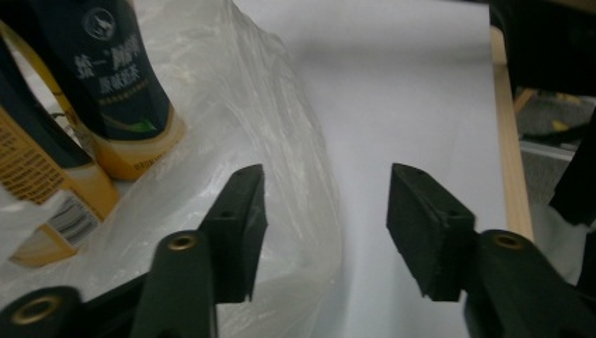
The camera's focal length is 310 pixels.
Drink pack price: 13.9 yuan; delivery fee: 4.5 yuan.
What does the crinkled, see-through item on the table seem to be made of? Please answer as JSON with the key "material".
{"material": "plastic"}

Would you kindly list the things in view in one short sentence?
I can see dark and yellow drink packages, a translucent plastic bag, a white tabletop with a wooden edge, and black gripper fingers.

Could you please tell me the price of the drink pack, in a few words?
It is 13.9 yuan.

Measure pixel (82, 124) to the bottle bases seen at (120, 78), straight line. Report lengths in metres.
0.036

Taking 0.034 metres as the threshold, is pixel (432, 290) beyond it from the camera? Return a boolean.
true

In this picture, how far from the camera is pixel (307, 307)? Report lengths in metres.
0.157

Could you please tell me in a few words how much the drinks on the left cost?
Sorry, the photo can't tell me.

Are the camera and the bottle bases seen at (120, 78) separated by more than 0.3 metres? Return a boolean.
false

